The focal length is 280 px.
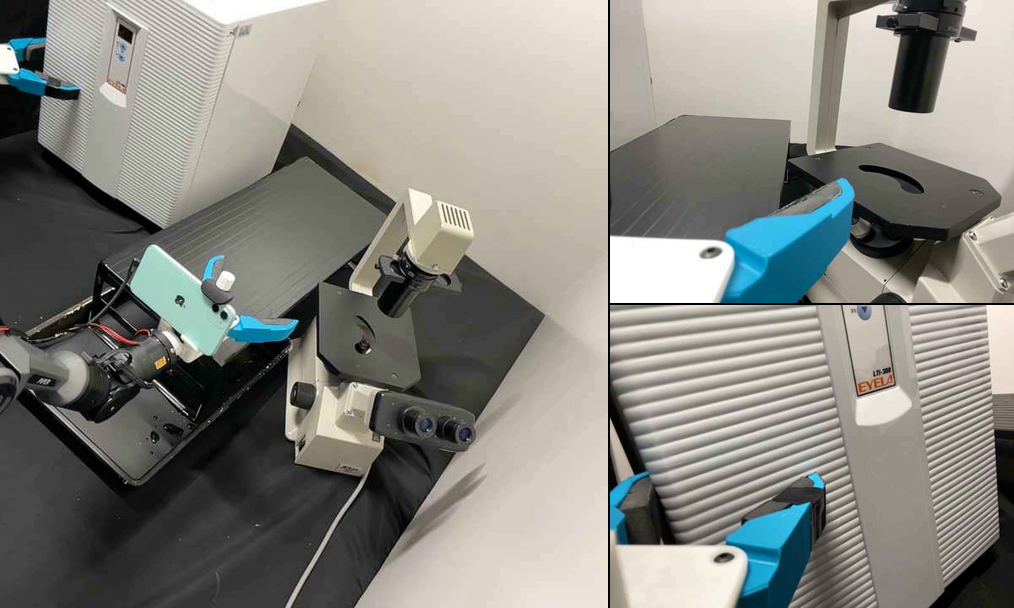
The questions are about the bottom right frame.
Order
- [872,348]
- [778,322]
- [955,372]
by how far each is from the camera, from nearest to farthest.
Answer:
[778,322]
[872,348]
[955,372]

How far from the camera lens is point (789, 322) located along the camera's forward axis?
0.579 ft

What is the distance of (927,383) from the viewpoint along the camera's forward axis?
9.55 inches

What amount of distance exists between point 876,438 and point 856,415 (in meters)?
0.03

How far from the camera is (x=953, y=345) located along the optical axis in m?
0.25

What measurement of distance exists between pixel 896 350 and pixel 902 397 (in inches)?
1.42

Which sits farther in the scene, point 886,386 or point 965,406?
point 965,406

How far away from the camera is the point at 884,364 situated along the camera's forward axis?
21.9cm

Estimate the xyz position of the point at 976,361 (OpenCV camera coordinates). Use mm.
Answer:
(159, -89, 270)

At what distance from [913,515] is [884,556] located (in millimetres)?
44

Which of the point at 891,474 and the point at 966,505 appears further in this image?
the point at 966,505

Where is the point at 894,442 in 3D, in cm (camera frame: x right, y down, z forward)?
(6.9, -1.0, 23.0)

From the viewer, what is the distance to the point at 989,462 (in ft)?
0.98

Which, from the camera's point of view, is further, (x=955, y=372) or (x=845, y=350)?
(x=955, y=372)

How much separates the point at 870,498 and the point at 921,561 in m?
0.09

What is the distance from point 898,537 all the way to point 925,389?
0.13 meters

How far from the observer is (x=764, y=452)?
0.554ft

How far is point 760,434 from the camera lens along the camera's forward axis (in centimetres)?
16.7

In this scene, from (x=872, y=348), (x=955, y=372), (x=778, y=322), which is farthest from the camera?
(x=955, y=372)

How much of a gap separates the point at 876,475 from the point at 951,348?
0.440ft

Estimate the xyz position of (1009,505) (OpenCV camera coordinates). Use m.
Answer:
(0.278, 0.070, 0.395)

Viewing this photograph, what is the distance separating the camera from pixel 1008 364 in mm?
618

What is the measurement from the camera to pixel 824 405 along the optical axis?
7.44 inches
